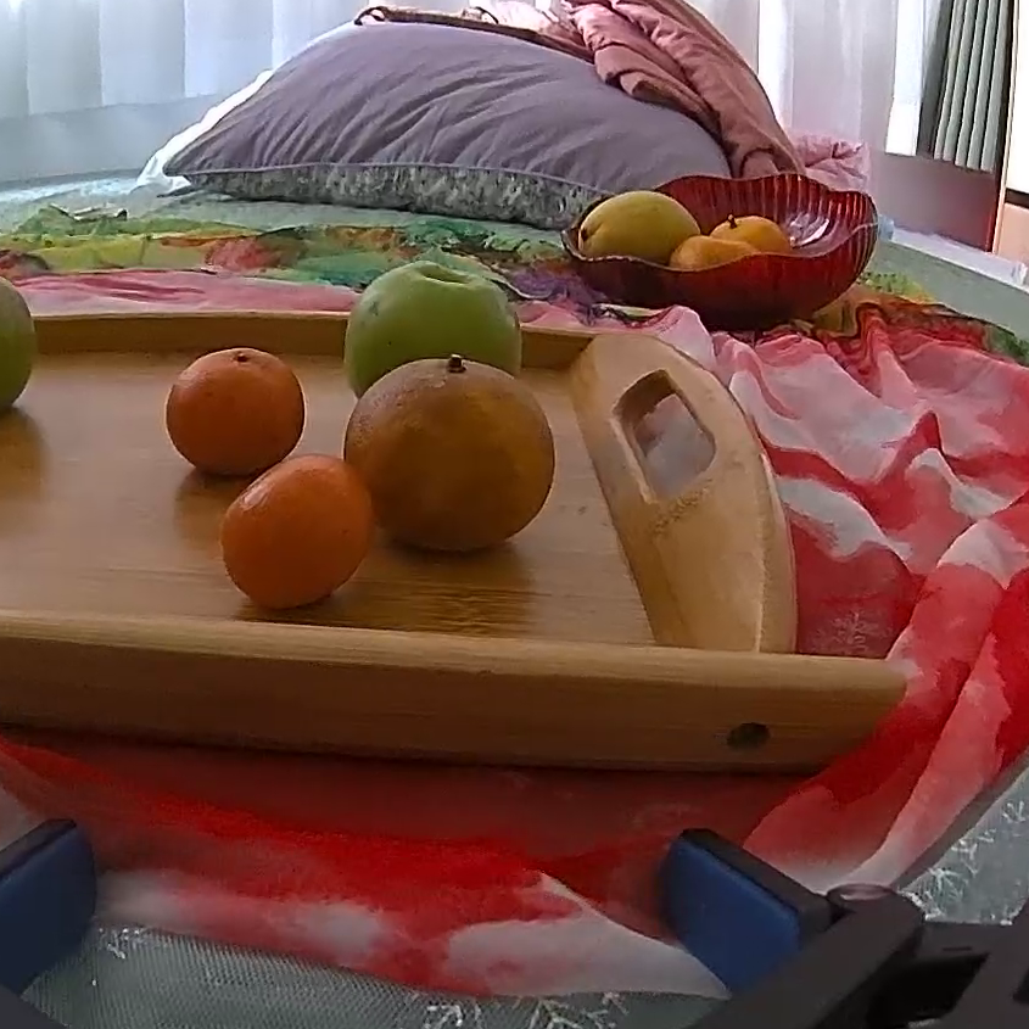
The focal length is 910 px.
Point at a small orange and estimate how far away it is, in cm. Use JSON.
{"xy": [300, 523], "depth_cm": 18.6}
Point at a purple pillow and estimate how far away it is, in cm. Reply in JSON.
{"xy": [454, 121], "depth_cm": 87.2}
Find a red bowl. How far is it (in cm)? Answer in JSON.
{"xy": [719, 291], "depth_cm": 47.4}
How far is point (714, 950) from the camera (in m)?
0.112
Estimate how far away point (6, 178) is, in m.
1.582
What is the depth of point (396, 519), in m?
0.212
